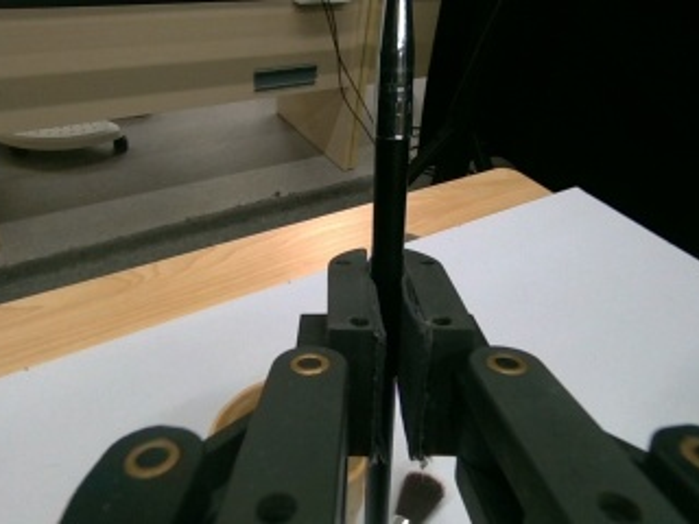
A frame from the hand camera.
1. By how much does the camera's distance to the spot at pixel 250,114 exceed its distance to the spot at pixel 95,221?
68.0 centimetres
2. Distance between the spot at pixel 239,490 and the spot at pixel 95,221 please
156.5 centimetres
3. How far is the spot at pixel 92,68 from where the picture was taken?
114.2 centimetres
